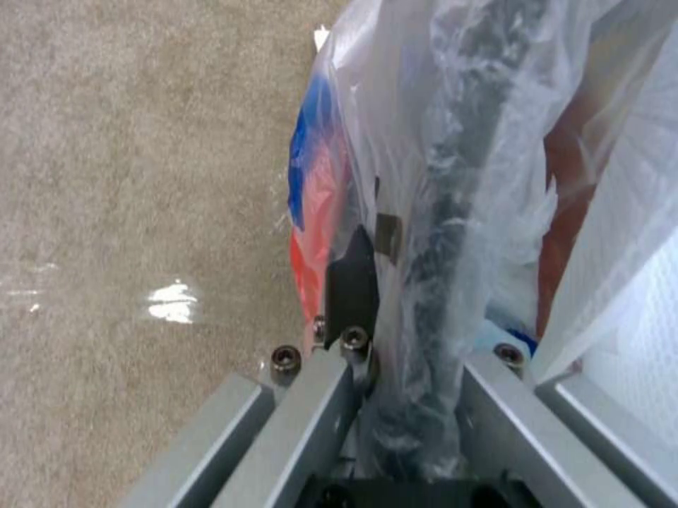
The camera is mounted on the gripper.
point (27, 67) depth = 43.6cm
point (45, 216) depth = 40.5cm
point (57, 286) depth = 39.2cm
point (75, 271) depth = 39.7cm
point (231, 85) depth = 46.4cm
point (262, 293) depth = 41.7cm
